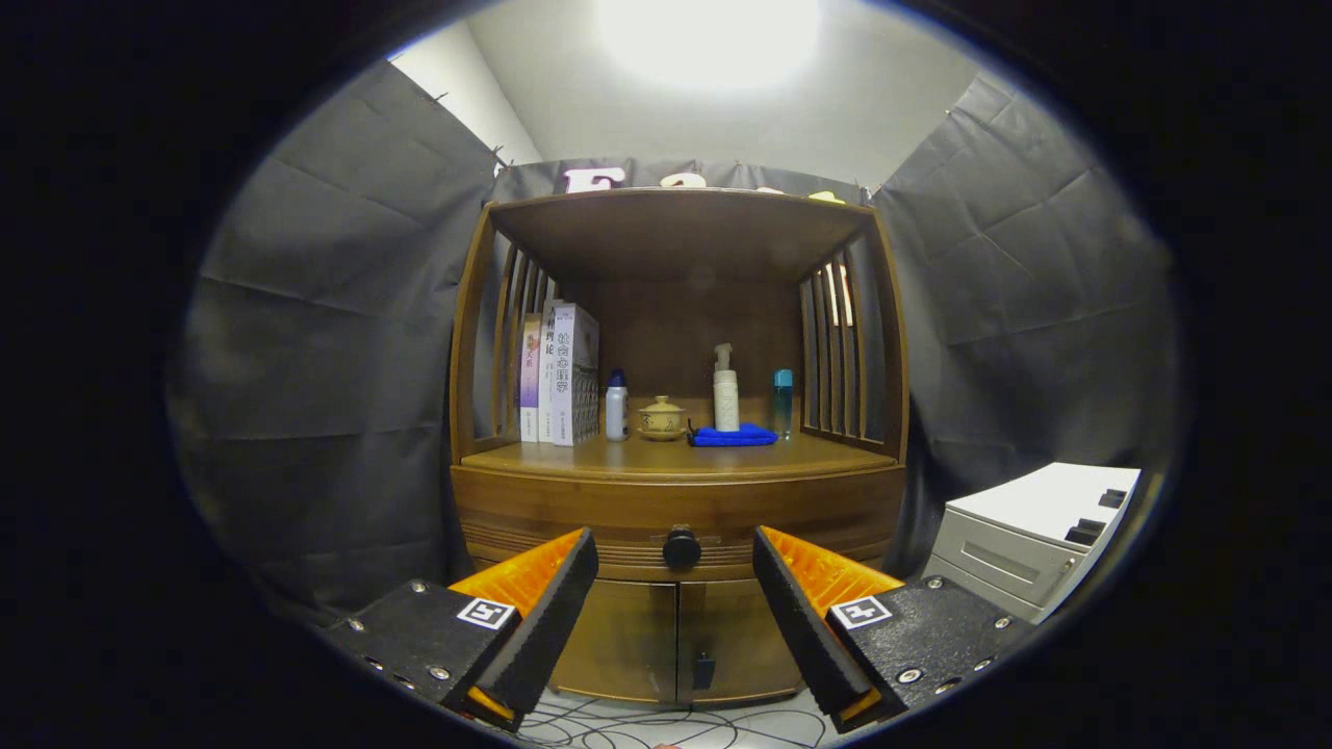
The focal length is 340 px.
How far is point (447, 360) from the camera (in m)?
0.897
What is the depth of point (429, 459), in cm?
79.2
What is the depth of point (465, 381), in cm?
35.1
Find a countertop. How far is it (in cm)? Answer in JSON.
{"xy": [676, 456], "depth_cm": 44.8}
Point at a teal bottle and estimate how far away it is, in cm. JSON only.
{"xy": [782, 403], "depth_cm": 61.1}
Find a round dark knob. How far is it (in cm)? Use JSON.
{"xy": [682, 547], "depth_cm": 28.5}
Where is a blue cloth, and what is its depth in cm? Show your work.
Pixel: (734, 436)
Opposite edges: (689, 435), (776, 435)
Span in the image = 776 - 689 = 87 px
True span ≈ 14.1 cm
Distance from the camera = focal length * true span / span in the image = 340 * 14.1 / 87 = 55.1 cm
